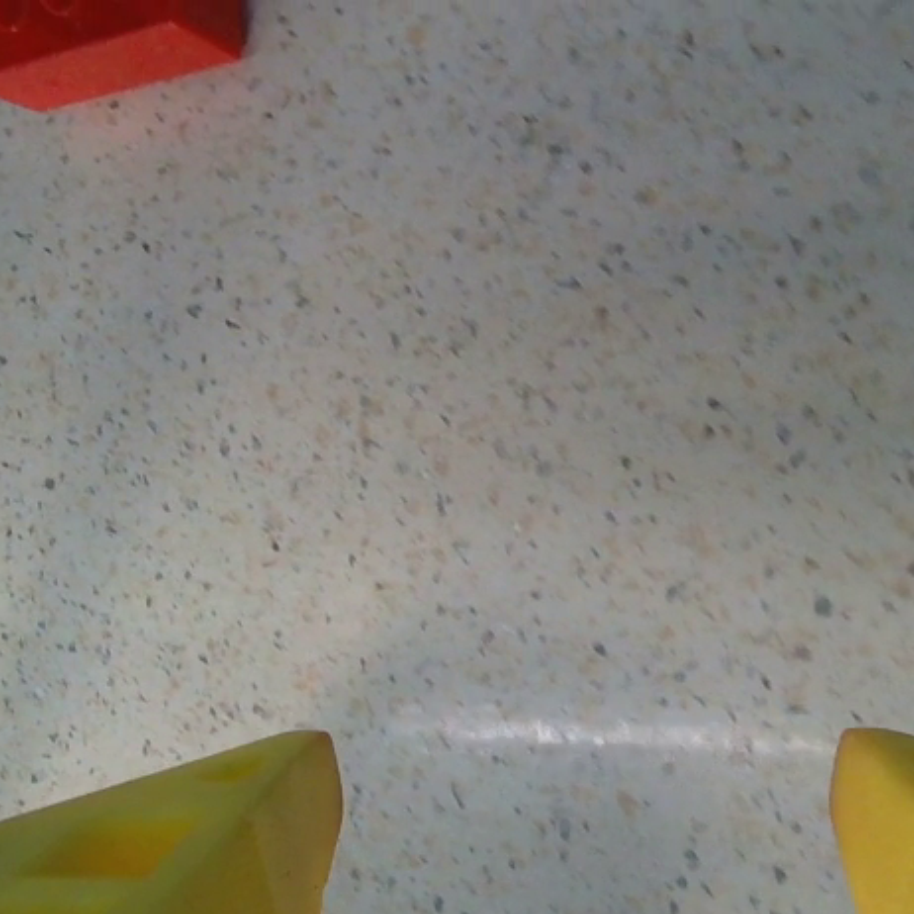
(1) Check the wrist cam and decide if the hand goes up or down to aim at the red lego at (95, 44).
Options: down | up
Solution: up
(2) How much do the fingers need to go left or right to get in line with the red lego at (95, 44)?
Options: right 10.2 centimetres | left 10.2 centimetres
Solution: left 10.2 centimetres
